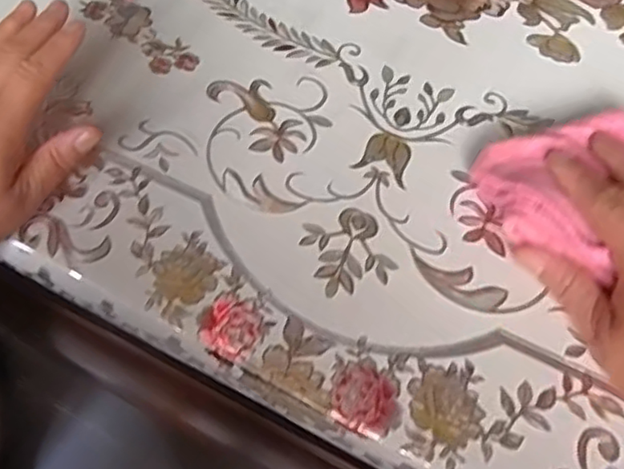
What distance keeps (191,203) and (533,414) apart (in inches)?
7.84

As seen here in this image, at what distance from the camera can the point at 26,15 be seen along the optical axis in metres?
0.33

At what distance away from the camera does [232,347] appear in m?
0.33

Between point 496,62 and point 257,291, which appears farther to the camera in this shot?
point 496,62

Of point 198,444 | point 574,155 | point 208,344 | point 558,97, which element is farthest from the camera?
point 198,444

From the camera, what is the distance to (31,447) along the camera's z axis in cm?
74.7

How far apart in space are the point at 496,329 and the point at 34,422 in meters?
0.61

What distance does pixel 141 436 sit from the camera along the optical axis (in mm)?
792

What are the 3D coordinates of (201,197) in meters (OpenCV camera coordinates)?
(-0.066, -0.022, 0.361)

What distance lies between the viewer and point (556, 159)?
0.38 metres

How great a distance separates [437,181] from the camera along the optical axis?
388mm

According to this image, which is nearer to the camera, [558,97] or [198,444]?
[558,97]

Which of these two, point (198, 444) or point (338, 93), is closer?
point (338, 93)

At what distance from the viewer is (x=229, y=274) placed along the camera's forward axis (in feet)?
1.13

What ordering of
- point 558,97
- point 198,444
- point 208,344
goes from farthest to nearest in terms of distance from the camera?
point 198,444
point 558,97
point 208,344

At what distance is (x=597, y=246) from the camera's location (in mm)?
348

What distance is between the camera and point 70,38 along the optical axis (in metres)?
0.32

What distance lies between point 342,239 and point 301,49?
0.14 meters

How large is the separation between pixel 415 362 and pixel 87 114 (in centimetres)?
24.1

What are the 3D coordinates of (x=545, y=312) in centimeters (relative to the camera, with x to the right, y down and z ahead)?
(11.6, 3.6, 36.2)

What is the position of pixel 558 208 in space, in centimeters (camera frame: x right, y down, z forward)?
(12.4, -1.8, 35.5)

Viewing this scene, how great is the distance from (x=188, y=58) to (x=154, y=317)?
180 millimetres

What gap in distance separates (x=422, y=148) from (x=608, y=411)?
15.9 cm
